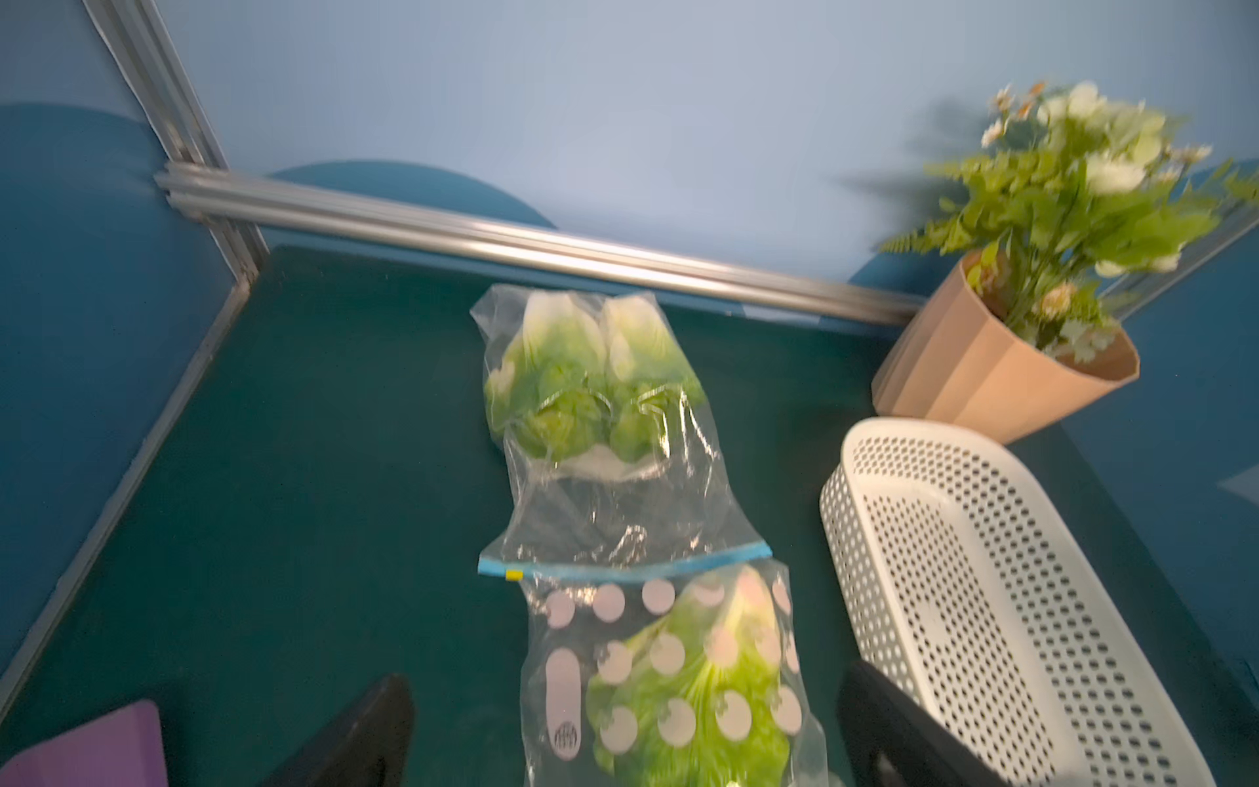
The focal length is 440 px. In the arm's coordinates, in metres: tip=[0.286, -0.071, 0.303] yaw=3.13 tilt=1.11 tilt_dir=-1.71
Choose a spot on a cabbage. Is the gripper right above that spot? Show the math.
Cabbage: at (732, 641)
Going straight down, the gripper lands at: (526, 743)
Offset right in the image ≈ 0.136 m
Offset up in the image ≈ 0.057 m
Image right, in the arm's axes = (cos(yaw), sin(yaw)) = (cos(3.13), sin(3.13)) = (-1.000, 0.012)
Image up, in the arm's axes = (-sin(yaw), cos(yaw)) = (-0.012, -1.000)
Move = offset right * image right + offset up * image up = 0.136 * (-1.000, 0.012) + 0.057 * (-0.012, -1.000) = (-0.137, -0.055) m
Goal = tip + move = (0.286, -0.071) + (-0.137, -0.055) = (0.149, -0.126) m
Distance to move = sqrt((-0.137)^2 + (-0.055)^2) = 0.148 m
Lined up (within 0.02 m)? 0.148 >= 0.02, so no
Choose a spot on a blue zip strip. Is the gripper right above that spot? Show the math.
Blue zip strip: at (758, 550)
Going straight down, the gripper lands at: (526, 743)
Offset right in the image ≈ 0.190 m
Offset up in the image ≈ 0.136 m
Image right, in the arm's axes = (cos(yaw), sin(yaw)) = (cos(3.13), sin(3.13)) = (-1.000, 0.012)
Image up, in the arm's axes = (-sin(yaw), cos(yaw)) = (-0.012, -1.000)
Move = offset right * image right + offset up * image up = 0.190 * (-1.000, 0.012) + 0.136 * (-0.012, -1.000) = (-0.192, -0.134) m
Goal = tip + move = (0.286, -0.071) + (-0.192, -0.134) = (0.094, -0.205) m
Distance to move = sqrt((-0.192)^2 + (-0.134)^2) = 0.234 m
Lined up (within 0.02 m)? 0.234 >= 0.02, so no
